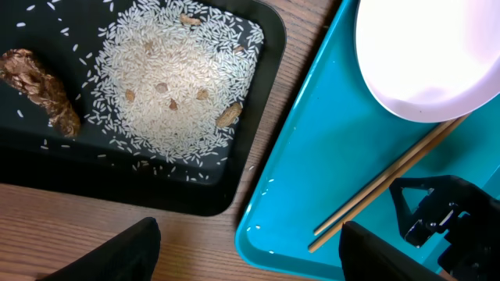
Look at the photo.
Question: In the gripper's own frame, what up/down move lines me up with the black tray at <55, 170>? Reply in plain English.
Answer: In the gripper frame, the vertical correction needed to align with the black tray at <55, 170> is 5.3 cm down.

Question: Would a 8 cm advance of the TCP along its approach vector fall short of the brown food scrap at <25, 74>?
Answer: yep

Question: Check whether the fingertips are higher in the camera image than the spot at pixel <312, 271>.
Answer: Yep.

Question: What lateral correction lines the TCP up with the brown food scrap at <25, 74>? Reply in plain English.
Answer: The off-center distance of the brown food scrap at <25, 74> from the gripper centerline is 16.7 cm left.

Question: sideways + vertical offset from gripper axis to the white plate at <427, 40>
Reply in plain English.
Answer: To face the white plate at <427, 40> head-on, the hand should translate 16.9 cm right and 5.3 cm up.

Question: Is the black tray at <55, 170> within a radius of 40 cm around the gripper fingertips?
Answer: yep

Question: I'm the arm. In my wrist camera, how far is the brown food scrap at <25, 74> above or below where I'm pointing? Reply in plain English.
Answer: In the wrist view, the vertical jog that puts the tool tip in line with the brown food scrap at <25, 74> is 3.4 cm up.

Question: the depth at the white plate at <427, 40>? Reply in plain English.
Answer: The white plate at <427, 40> appears at a camera distance of 23.9 cm.

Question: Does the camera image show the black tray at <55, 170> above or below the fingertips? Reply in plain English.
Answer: The black tray at <55, 170> appears above the fingertips in the camera image.

